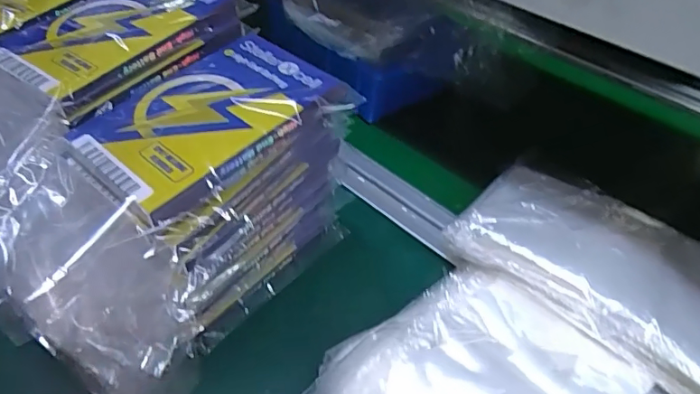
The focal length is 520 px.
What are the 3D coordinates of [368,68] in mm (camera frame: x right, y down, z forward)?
(14, -113, 457)

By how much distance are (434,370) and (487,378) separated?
2.9cm

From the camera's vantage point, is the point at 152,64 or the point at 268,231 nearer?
the point at 152,64

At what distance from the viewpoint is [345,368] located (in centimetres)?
28.3

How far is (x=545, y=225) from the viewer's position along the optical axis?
14.55 inches

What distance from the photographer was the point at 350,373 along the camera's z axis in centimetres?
28.4

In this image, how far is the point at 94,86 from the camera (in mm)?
262

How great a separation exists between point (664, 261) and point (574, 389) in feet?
0.373

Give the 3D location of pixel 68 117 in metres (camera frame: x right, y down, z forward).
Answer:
(-0.147, -0.041, 0.258)

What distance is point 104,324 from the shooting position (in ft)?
0.853

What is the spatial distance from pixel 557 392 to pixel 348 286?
0.468 feet

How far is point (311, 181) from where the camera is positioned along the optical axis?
33.5 centimetres

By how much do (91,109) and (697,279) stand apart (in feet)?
1.261

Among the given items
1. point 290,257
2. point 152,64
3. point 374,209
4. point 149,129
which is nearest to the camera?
point 149,129

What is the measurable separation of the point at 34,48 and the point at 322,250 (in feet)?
0.743

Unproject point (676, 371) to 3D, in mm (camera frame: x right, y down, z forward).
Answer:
(185, 100, 324)

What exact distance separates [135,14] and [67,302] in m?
0.171

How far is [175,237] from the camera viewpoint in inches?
9.45

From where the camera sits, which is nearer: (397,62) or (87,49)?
(87,49)

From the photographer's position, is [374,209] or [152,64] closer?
[152,64]

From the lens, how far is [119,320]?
10.20 inches

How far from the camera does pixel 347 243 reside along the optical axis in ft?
1.288

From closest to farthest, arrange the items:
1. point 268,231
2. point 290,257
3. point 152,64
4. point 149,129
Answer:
point 149,129 → point 152,64 → point 268,231 → point 290,257
